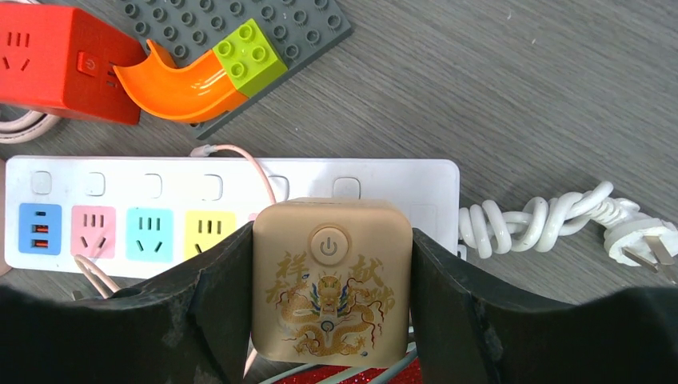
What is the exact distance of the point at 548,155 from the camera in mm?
204

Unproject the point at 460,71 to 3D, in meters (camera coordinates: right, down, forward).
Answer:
(0.074, -0.075, 0.213)

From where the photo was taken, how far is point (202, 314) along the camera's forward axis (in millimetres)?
82

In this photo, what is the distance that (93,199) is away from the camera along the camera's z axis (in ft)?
0.735

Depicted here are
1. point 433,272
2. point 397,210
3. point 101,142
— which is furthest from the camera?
point 101,142

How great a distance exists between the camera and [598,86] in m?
0.200

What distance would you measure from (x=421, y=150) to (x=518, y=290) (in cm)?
14.7

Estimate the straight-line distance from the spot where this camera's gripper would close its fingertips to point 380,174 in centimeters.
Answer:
5.6

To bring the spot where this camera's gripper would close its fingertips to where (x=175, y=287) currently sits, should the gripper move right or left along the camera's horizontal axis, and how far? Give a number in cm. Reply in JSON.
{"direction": "left", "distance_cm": 3.5}

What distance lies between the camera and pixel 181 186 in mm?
213

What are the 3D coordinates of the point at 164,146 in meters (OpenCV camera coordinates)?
(-0.128, -0.034, 0.249)

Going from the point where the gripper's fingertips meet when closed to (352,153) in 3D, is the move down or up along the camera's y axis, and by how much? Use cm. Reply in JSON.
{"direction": "up", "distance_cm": 4.3}

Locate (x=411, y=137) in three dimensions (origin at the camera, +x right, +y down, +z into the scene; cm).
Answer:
(4.4, -3.5, 21.8)

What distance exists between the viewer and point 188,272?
0.091 metres

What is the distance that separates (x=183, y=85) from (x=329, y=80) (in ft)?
0.307

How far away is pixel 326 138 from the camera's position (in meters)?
0.228

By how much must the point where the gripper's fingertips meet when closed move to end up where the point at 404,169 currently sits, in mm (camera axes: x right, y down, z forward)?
(38, -30, 40)

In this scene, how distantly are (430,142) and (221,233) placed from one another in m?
0.140

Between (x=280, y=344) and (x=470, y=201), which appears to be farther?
(x=470, y=201)

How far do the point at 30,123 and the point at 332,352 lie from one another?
289 mm

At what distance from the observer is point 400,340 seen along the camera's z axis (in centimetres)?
11.8

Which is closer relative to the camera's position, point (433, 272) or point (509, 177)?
point (433, 272)

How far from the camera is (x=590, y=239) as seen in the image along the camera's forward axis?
20.0 cm

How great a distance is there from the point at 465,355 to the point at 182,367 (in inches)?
2.41

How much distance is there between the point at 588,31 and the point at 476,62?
0.065 m

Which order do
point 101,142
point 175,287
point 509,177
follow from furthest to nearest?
point 101,142 → point 509,177 → point 175,287

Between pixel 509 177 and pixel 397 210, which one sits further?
pixel 509 177
